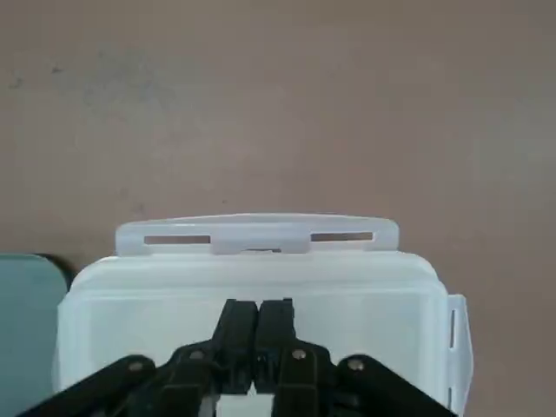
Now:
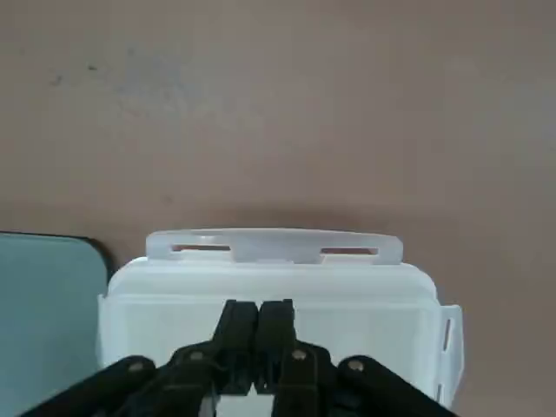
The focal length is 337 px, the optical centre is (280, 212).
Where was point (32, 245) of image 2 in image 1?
out of view
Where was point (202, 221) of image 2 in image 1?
hidden
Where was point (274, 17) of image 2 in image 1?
[247, 21]
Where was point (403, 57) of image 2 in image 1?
[375, 59]
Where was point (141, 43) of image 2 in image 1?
[110, 45]
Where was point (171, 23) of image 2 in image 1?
[142, 26]
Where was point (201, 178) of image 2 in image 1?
[173, 183]
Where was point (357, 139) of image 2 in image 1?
[335, 139]
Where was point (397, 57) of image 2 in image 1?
[369, 59]
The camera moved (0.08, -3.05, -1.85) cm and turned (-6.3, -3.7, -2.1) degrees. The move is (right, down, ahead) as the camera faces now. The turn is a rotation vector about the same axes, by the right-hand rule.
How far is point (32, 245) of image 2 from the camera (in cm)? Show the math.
In image 1: out of view, so can't triangulate
Depth by eye ≈ 32.1 cm
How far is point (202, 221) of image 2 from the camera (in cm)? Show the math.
In image 1: hidden, so can't triangulate
Depth by eye ≈ 33.0 cm
